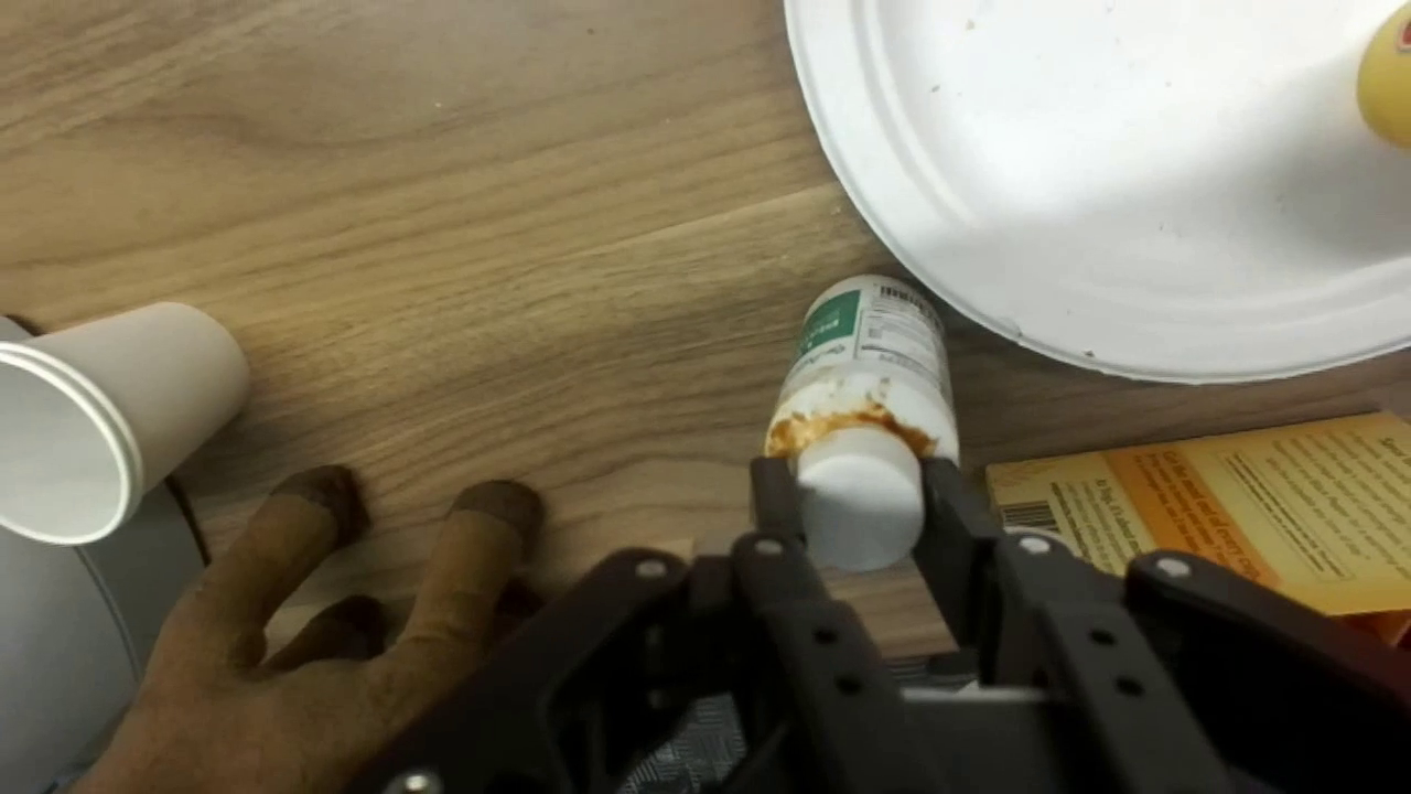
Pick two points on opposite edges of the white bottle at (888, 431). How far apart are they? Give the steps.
True size ≈ 4.0 cm
Edge pixels: (780, 396), (956, 454)
Apparent size = sqrt((956 - 780)^2 + (454 - 396)^2) = 185 px
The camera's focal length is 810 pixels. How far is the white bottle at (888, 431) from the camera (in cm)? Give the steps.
Distance = focal length * true size / apparent size = 810 * 4.0 / 185 = 17.5 cm
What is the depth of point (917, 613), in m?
0.286
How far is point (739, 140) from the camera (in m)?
0.225
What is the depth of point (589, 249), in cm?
24.5
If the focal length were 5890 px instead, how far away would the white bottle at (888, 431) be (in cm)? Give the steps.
Distance = focal length * true size / apparent size = 5890 * 4.0 / 185 = 127.4 cm
